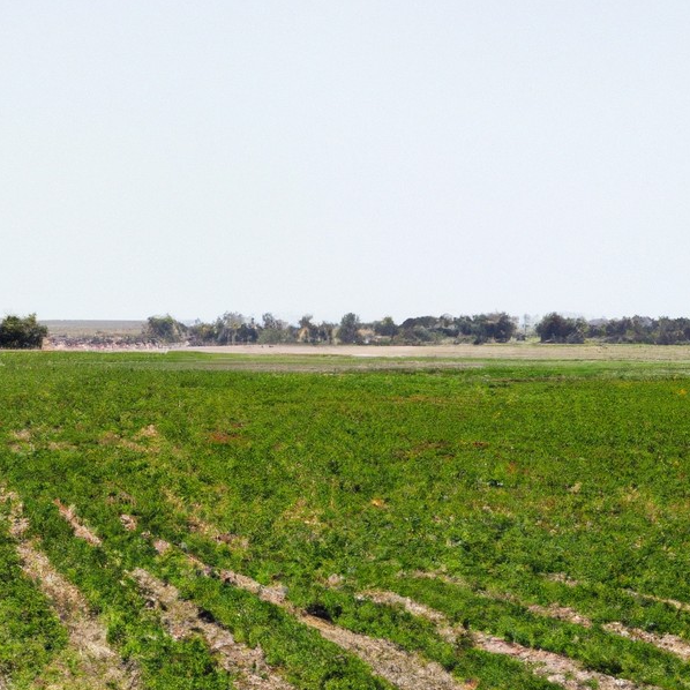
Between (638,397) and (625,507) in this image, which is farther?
(638,397)

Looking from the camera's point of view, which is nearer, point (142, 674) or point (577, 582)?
point (142, 674)

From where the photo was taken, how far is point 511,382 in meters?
77.5

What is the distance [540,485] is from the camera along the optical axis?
40592mm

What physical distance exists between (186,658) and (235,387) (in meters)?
51.0

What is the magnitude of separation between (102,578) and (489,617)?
11.1 metres

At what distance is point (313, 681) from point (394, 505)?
17177mm

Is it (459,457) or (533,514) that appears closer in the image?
(533,514)

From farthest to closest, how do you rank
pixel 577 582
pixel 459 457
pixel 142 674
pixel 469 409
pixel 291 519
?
1. pixel 469 409
2. pixel 459 457
3. pixel 291 519
4. pixel 577 582
5. pixel 142 674

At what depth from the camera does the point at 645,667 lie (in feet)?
72.0

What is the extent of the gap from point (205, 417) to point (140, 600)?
28.9 metres

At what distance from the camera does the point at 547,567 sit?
3046 cm

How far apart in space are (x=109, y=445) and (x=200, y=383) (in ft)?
94.6

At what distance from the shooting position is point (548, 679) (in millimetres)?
21649

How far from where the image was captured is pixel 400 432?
50.9 metres

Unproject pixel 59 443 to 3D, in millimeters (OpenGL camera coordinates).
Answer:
(-14194, -4934, -49089)

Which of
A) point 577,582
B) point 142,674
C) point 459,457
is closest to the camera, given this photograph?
point 142,674

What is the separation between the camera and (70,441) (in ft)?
161

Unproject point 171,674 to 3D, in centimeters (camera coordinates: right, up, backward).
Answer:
(-384, -729, -2151)

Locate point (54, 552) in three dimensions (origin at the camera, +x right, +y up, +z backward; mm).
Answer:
(-9258, -6619, -31250)

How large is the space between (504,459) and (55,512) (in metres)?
19.7

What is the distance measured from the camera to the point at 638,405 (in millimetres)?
56550

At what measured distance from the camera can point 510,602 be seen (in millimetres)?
27019
